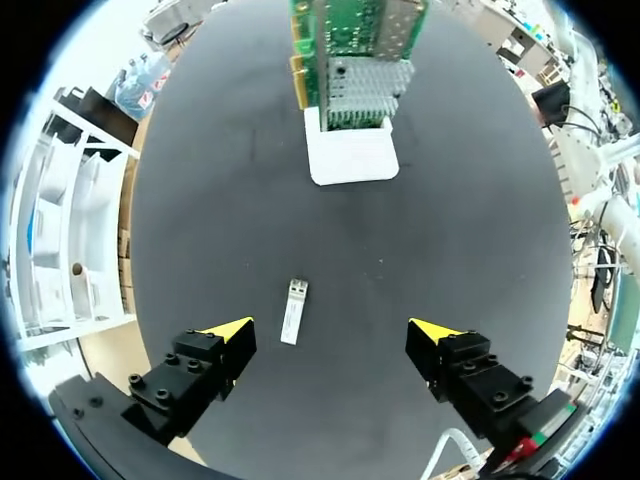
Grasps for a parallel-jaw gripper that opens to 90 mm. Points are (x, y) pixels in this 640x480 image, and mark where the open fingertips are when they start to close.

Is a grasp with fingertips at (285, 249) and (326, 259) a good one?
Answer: No

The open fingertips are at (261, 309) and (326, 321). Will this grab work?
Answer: Yes

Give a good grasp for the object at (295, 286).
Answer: [[274, 307], [314, 316]]

